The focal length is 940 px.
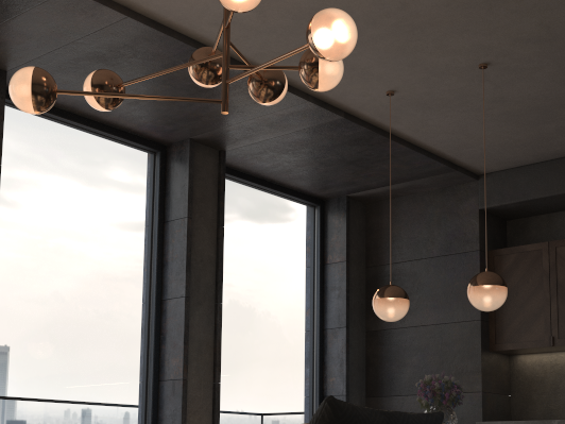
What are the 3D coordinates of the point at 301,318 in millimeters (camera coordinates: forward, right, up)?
(8234, 164, -937)

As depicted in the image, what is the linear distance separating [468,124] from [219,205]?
197cm

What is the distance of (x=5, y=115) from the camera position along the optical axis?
634 cm

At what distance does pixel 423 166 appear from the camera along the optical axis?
768cm

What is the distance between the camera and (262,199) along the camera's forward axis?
8115mm

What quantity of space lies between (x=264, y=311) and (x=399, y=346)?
127 centimetres

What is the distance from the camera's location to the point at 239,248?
307 inches

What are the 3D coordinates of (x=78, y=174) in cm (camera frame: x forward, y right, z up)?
(669, -142, 25)

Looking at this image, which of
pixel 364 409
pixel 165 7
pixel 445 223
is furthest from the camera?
pixel 445 223

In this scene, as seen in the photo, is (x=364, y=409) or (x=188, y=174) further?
(x=188, y=174)

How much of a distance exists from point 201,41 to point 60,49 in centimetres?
83

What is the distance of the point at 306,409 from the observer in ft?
26.5

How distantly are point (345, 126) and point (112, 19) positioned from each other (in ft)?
6.88

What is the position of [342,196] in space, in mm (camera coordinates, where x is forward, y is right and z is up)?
(8551, 546, 139)

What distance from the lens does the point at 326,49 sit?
3512 millimetres

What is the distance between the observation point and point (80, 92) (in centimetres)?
397

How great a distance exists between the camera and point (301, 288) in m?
8.30

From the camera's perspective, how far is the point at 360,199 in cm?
864

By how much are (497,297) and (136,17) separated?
2.57 metres

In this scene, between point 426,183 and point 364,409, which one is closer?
point 364,409

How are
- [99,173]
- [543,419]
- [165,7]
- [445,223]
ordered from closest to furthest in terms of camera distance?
1. [165,7]
2. [99,173]
3. [543,419]
4. [445,223]

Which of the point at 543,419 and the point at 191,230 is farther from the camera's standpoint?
the point at 543,419

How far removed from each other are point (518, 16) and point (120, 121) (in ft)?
9.69
